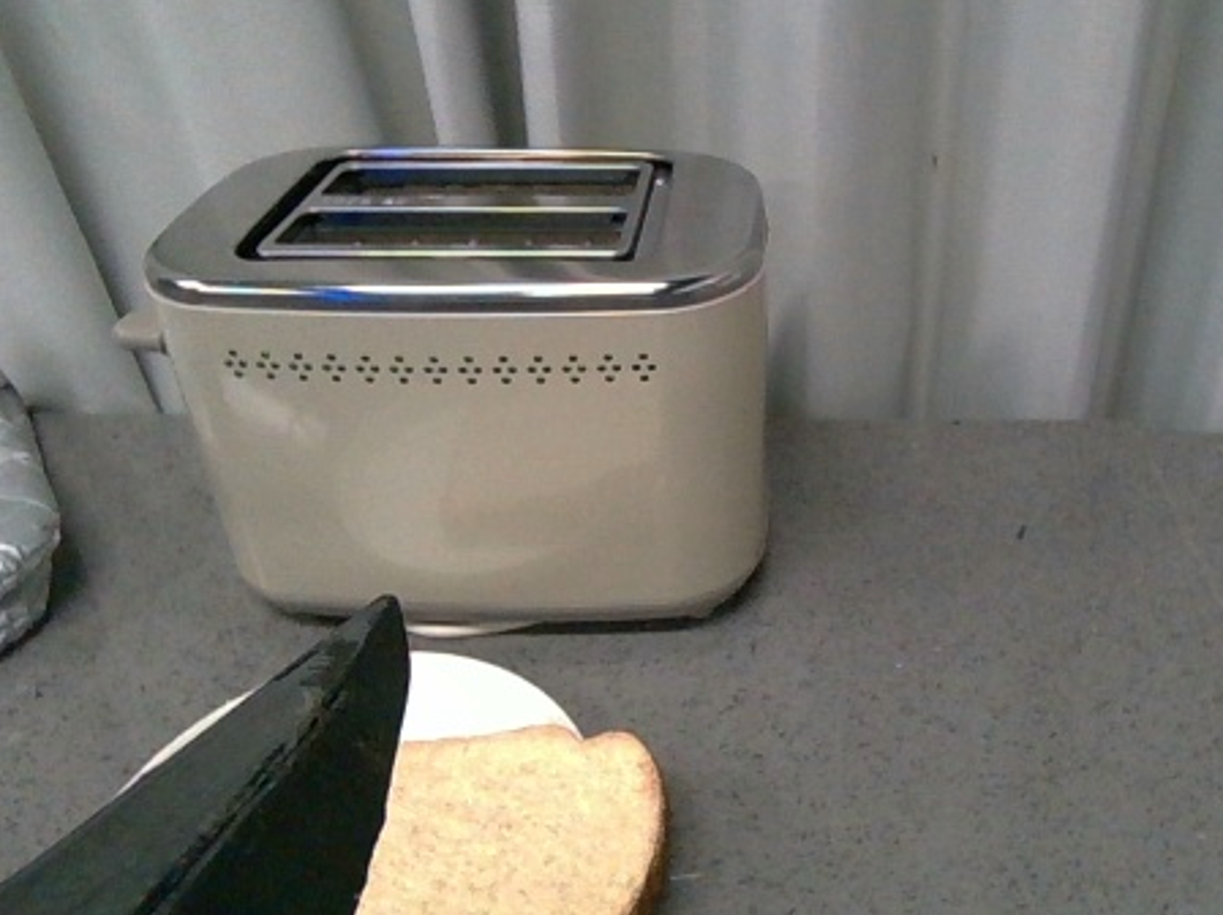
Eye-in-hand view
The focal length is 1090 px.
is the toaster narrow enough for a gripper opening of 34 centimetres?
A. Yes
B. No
A.
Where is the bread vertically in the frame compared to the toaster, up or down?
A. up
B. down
B.
